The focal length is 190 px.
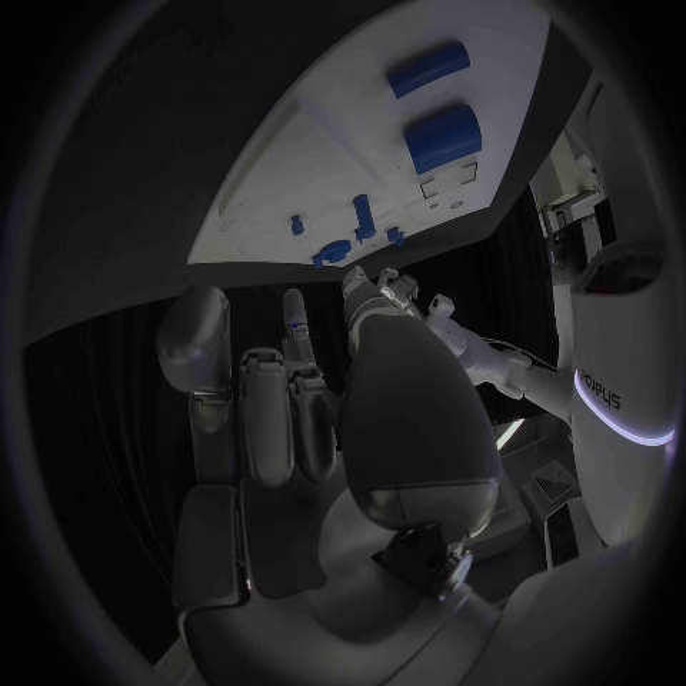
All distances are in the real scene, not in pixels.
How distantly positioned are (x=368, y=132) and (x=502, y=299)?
1523 millimetres

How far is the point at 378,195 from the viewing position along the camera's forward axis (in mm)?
185

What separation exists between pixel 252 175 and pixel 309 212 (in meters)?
0.084

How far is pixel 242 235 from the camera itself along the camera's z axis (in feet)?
0.635

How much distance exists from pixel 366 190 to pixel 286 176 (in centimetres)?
8.8

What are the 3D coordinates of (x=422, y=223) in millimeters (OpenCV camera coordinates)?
(159, -179, 317)

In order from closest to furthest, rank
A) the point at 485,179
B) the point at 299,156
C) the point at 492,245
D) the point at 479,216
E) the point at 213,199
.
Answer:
the point at 299,156 → the point at 213,199 → the point at 485,179 → the point at 479,216 → the point at 492,245

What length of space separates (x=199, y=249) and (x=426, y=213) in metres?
0.335

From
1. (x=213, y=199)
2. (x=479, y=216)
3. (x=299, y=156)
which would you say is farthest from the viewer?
(x=479, y=216)

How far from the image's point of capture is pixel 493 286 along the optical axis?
3.649 feet

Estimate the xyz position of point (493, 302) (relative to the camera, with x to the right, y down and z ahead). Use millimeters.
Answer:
(1158, -237, 1147)

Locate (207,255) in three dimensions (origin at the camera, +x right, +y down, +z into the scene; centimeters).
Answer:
(-16.2, -8.7, 19.9)

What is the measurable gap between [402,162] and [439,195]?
0.340 feet

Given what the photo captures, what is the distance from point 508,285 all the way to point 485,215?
3.584 feet

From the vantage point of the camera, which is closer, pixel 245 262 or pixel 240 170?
pixel 240 170

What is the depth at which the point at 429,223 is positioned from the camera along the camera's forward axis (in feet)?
1.070

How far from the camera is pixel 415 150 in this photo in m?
0.111

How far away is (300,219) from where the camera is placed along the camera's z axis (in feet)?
0.625

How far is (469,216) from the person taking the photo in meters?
0.334

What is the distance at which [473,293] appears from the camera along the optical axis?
3.967 feet

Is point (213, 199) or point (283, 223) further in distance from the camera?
point (283, 223)

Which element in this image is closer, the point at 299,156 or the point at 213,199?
the point at 299,156

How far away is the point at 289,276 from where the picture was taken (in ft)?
1.441
